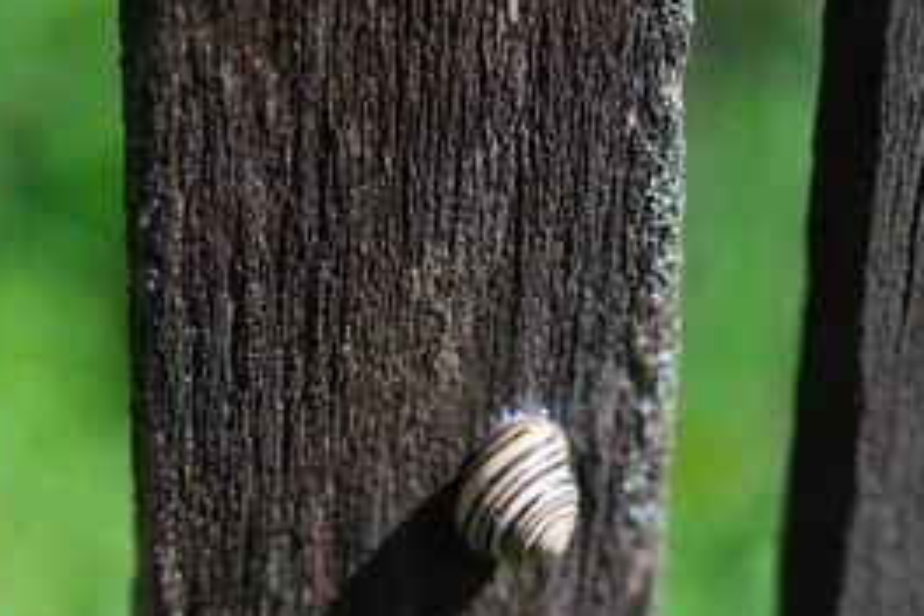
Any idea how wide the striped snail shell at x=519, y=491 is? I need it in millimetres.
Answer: 19 millimetres
